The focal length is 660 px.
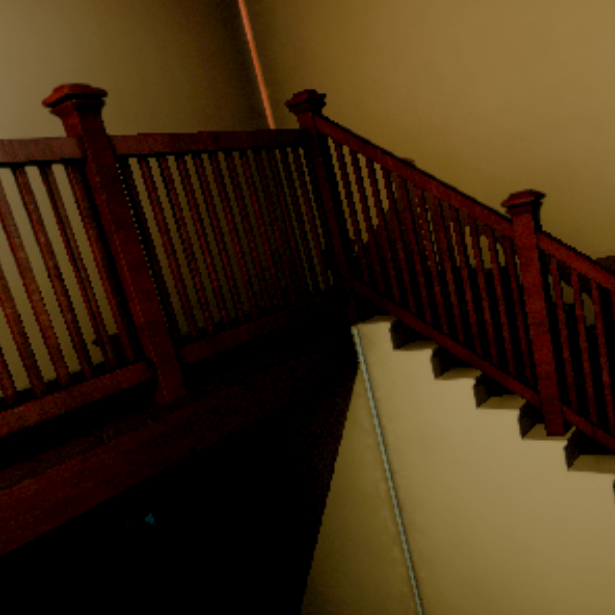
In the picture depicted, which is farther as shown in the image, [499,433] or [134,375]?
[499,433]

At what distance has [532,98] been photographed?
3977 millimetres

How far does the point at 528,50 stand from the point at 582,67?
34cm

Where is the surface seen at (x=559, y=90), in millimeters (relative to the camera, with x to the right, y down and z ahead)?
(1474, -1230, 3869)

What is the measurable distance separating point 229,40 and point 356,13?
0.97m

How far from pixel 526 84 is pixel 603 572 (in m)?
2.79

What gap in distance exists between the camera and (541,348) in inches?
108

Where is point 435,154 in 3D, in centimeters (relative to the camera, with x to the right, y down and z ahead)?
(87, -97, 446)

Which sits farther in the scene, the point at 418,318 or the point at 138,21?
the point at 138,21

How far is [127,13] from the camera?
4455mm

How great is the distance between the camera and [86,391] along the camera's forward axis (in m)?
2.25

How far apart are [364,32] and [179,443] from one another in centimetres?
322

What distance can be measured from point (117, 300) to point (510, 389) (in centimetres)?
167

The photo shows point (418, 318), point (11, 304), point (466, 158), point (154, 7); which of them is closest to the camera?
point (11, 304)

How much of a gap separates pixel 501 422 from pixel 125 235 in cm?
173

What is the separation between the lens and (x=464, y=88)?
424 centimetres

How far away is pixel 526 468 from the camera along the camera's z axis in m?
2.86

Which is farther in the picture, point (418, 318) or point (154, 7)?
point (154, 7)

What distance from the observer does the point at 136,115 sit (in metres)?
4.39

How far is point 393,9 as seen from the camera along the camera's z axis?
443 centimetres

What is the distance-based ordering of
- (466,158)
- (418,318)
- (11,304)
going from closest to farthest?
1. (11,304)
2. (418,318)
3. (466,158)

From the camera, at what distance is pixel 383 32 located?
14.8 ft

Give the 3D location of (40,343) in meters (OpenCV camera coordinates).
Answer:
(-1.38, 0.22, 3.74)
